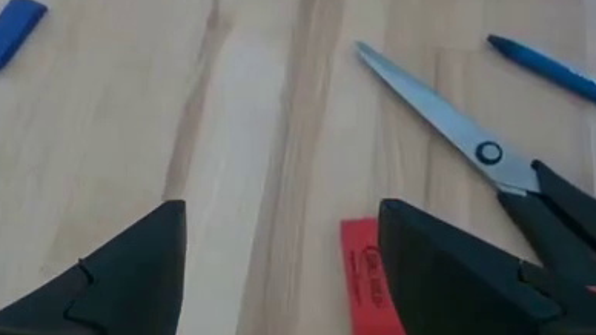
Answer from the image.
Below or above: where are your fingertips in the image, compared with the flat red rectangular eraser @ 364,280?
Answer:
above
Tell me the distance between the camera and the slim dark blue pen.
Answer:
22.5cm
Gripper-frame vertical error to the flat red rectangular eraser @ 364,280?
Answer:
down by 7.1cm
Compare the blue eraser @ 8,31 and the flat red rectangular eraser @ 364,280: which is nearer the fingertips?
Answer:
the flat red rectangular eraser
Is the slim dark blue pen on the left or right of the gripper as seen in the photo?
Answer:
right
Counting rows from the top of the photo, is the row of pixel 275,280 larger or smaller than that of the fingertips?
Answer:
larger
